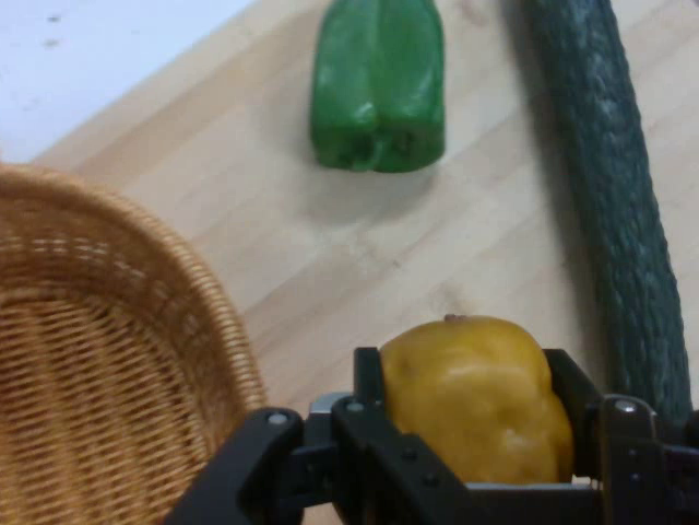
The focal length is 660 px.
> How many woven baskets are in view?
There is one woven basket in view.
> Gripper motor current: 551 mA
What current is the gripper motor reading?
The gripper motor current reads 551 mA.
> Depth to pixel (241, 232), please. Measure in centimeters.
Roughly 34 cm.
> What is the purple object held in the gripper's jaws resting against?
The held object is yellow, not purple.
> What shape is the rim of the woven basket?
Rounded, curved
